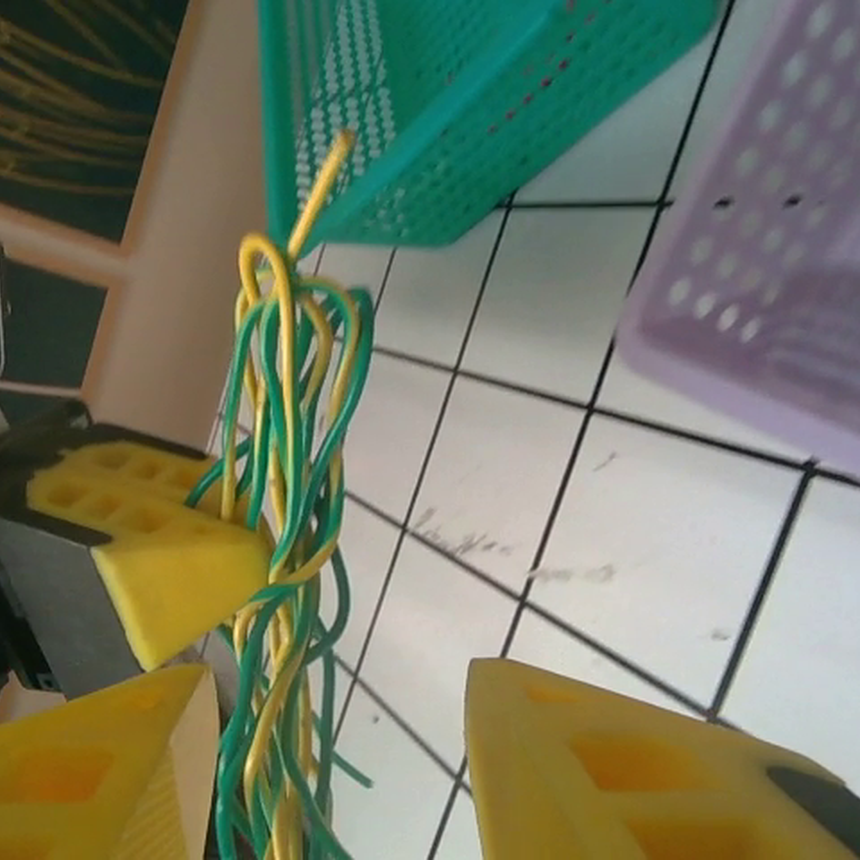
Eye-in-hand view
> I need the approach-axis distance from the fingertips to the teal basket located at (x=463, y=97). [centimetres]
I'd say 26 cm.
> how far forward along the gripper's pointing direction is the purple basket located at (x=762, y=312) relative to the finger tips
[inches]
7 in in the pointing direction.
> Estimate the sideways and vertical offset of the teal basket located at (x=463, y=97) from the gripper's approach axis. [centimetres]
Shift 6 cm to the right and 7 cm up.
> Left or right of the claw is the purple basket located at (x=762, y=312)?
That's right.
